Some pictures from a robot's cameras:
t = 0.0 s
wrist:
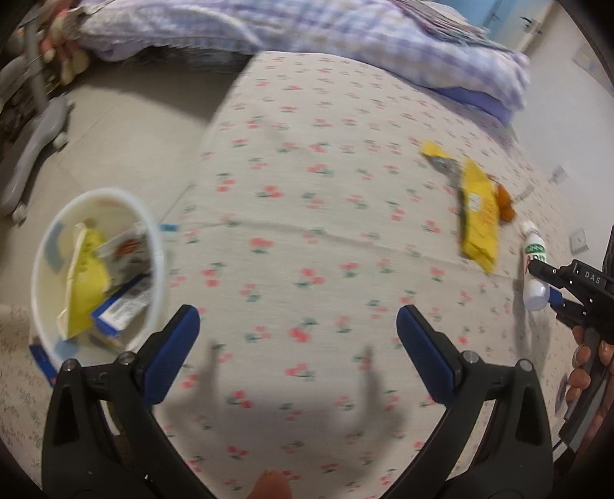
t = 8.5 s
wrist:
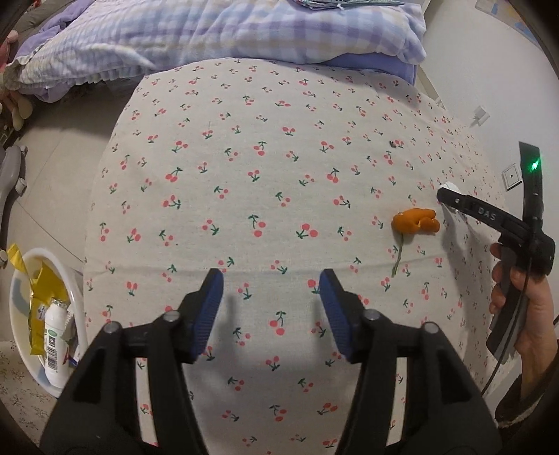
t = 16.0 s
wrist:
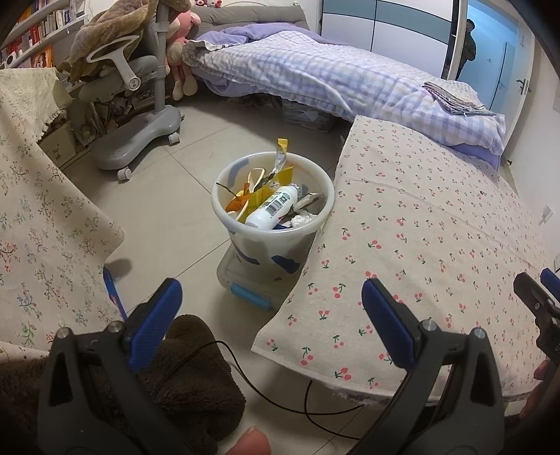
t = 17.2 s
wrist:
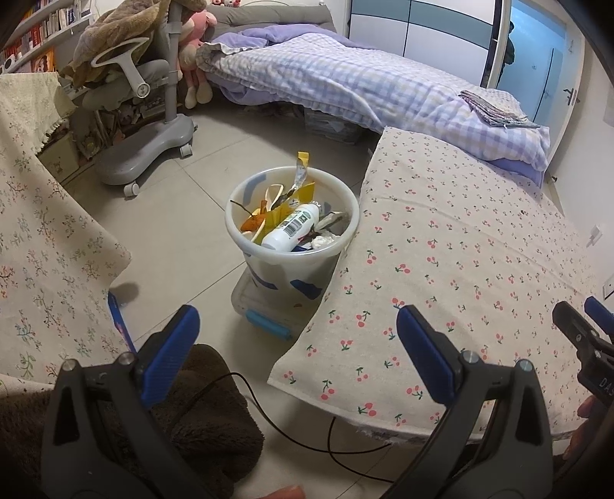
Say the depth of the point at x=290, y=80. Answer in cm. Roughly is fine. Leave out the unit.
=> 77
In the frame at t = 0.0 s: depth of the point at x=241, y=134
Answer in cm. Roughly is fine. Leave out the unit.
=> 21
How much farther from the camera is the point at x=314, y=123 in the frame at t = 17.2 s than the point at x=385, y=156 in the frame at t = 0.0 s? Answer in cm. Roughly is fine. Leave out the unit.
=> 82
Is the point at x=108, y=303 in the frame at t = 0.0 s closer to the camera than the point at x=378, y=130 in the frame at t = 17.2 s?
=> Yep.
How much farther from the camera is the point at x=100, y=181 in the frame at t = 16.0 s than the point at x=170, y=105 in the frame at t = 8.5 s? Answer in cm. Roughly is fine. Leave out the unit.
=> 59
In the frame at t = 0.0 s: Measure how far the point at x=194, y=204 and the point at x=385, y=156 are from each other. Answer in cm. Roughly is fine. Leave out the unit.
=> 18
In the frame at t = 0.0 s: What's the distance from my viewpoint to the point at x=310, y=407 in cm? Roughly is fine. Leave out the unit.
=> 13
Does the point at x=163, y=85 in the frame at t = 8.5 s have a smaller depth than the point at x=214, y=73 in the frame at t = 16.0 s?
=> Yep.
